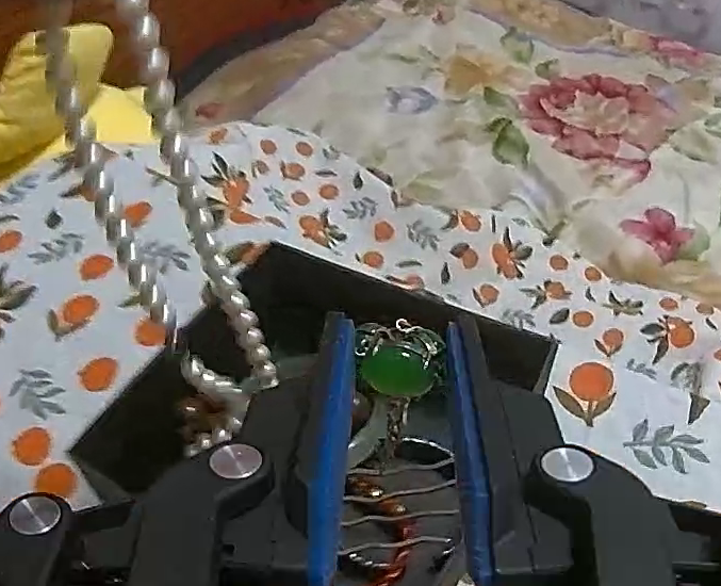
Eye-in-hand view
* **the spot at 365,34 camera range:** 111.3 cm.
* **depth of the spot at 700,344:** 59.4 cm.
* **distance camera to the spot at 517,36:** 115.9 cm.
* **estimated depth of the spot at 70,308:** 33.7 cm.
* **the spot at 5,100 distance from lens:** 53.2 cm.
